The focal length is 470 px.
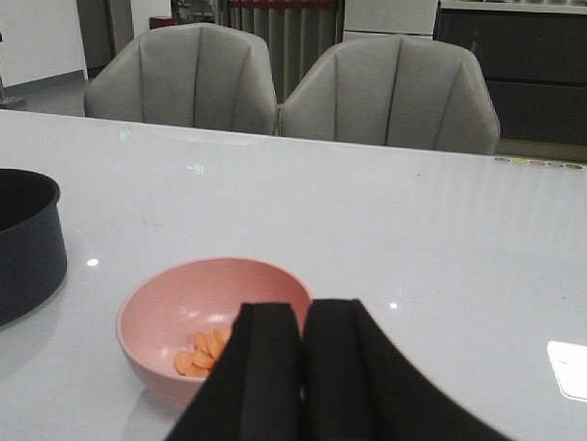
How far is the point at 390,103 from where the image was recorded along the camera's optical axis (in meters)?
1.132

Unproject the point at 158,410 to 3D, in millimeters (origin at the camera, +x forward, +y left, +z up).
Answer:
(324, 91, -129)

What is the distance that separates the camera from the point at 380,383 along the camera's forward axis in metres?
0.083

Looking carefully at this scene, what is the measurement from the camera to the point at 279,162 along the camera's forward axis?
30.63 inches

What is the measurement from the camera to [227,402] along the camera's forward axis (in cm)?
7.8

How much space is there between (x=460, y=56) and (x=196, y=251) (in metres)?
0.833

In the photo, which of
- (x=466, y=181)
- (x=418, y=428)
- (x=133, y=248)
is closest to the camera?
(x=418, y=428)

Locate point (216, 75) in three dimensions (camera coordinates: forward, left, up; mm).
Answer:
(1187, 194, 368)

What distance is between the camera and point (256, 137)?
2.934ft

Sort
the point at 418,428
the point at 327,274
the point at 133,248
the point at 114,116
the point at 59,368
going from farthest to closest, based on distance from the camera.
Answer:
the point at 114,116, the point at 133,248, the point at 327,274, the point at 59,368, the point at 418,428

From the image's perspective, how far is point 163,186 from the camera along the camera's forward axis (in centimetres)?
67.4

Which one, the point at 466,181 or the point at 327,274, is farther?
the point at 466,181

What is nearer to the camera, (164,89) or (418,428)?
(418,428)

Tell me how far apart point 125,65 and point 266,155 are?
0.592m

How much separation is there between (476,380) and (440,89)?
33.02 inches

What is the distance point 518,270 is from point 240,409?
0.487m

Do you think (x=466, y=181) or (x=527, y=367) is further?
(x=466, y=181)

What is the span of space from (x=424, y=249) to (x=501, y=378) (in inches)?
7.51

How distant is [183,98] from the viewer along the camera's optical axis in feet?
4.021

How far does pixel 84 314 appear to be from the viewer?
1.354ft

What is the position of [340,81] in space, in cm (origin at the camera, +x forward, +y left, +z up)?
(112.2, -11.2, 33.3)

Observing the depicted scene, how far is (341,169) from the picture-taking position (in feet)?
2.471
